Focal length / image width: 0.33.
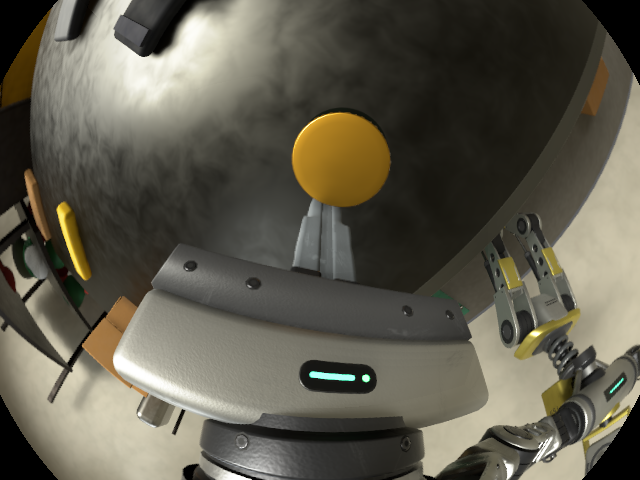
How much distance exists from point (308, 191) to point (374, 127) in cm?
5.6

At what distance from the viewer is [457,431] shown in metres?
0.981

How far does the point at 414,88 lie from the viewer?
0.623 ft

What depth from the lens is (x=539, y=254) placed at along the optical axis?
0.514 metres

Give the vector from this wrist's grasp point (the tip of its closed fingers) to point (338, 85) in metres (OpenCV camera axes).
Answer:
(0.019, -0.158, 0.052)

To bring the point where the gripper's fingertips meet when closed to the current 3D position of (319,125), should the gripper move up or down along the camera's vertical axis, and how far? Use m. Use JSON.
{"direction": "up", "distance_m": 0.044}

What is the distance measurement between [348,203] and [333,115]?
55 mm

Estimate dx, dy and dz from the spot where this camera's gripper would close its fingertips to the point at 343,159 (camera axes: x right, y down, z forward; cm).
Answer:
(1.1, -2.6, -3.3)

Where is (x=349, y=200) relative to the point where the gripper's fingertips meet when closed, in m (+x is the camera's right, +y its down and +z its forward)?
(0.016, -0.004, -0.019)

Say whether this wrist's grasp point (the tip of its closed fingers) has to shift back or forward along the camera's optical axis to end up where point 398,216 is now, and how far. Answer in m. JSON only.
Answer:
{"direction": "forward", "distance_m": 0.130}

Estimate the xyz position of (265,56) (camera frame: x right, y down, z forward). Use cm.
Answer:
(-6.7, -22.5, 18.8)

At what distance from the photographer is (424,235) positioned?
290mm

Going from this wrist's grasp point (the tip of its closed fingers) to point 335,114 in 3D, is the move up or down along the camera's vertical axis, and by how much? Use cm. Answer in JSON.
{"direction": "up", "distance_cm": 4.9}

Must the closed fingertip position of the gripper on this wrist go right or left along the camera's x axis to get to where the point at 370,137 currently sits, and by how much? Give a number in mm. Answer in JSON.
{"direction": "right", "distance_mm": 26}

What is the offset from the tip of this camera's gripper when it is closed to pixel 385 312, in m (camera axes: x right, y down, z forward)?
(0.018, 0.044, -0.088)

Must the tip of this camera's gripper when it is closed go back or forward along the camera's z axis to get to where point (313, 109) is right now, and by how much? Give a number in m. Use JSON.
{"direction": "forward", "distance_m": 0.071}

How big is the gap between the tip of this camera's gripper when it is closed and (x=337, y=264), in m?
0.066

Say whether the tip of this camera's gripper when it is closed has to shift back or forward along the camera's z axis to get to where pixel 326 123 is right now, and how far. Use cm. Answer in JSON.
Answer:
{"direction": "back", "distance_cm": 4.3}

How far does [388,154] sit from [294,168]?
57 millimetres

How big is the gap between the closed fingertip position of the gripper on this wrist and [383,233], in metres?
0.172
